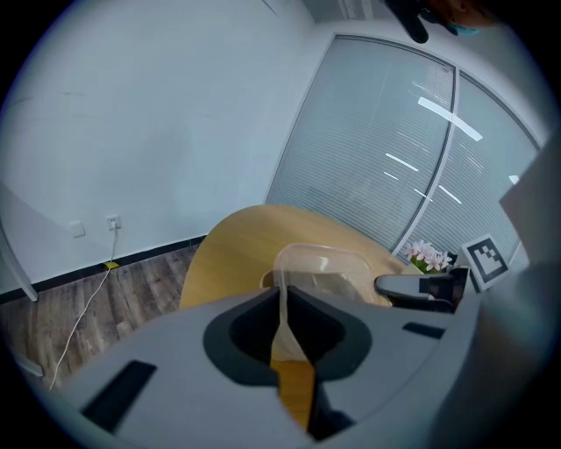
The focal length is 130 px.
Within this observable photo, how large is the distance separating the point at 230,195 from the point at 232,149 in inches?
14.52

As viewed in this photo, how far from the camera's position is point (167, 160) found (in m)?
0.555

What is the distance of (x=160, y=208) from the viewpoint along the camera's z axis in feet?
2.186

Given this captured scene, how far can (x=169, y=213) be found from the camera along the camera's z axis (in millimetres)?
731

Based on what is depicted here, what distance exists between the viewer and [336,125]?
73.6 cm

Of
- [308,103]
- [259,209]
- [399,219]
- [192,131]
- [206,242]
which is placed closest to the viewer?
[206,242]

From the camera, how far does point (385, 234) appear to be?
0.702 metres

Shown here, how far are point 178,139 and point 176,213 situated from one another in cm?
47.8

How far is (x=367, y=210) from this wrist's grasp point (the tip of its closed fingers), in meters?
0.838

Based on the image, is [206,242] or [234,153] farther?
[234,153]

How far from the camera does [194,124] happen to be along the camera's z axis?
55.7 cm

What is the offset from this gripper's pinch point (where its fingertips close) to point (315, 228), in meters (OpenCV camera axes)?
(0.119, -0.035, 0.379)

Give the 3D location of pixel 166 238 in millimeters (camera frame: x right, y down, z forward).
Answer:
(-858, 116, 808)

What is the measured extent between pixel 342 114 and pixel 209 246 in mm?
1060

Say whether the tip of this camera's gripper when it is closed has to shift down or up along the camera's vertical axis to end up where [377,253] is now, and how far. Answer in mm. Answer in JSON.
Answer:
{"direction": "down", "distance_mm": 80}

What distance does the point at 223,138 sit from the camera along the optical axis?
73.6 centimetres

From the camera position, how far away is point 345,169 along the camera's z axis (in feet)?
2.524

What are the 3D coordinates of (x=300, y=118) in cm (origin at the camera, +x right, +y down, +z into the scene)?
(14.1, -79.2, 84.0)

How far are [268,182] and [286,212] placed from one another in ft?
2.347

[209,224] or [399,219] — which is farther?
[209,224]

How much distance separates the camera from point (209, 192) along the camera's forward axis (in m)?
0.878

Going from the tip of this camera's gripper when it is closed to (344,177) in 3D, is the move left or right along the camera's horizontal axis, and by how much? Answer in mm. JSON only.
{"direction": "right", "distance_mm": 401}

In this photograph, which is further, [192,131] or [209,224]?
[209,224]

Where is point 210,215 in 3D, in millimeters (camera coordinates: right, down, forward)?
(-576, -68, 1003)

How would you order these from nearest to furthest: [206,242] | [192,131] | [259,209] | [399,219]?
[206,242] < [259,209] < [192,131] < [399,219]

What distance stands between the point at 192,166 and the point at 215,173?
16.9cm

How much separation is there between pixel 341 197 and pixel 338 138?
15.89 inches
